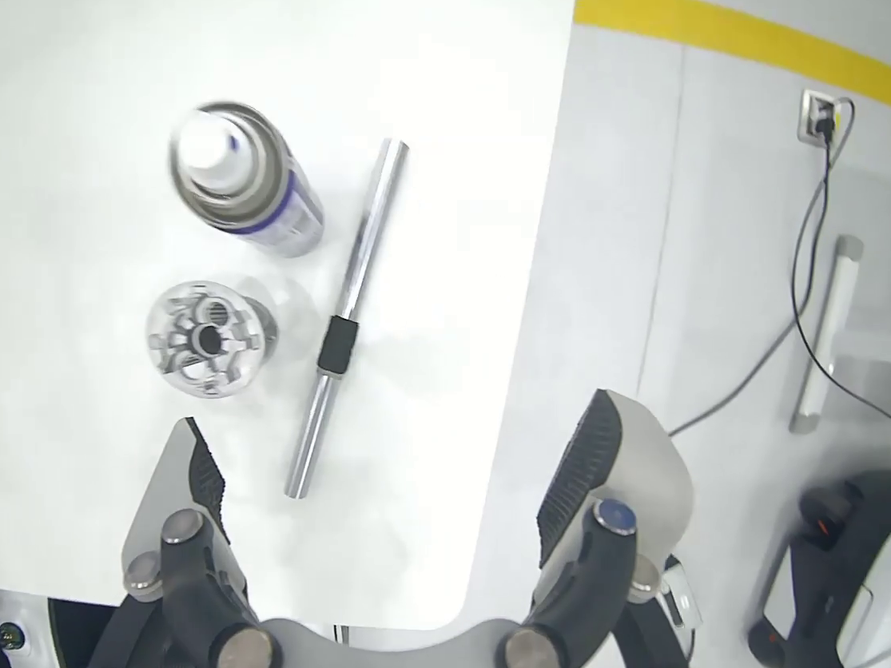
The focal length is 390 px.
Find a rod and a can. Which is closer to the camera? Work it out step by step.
Rod: pixel (335, 353), depth ≈ 23.4 cm
Can: pixel (236, 172), depth ≈ 12.7 cm
Depths: 12.7 < 23.4
Closer: can
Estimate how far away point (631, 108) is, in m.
0.770
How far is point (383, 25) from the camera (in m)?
0.205
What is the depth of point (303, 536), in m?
0.274
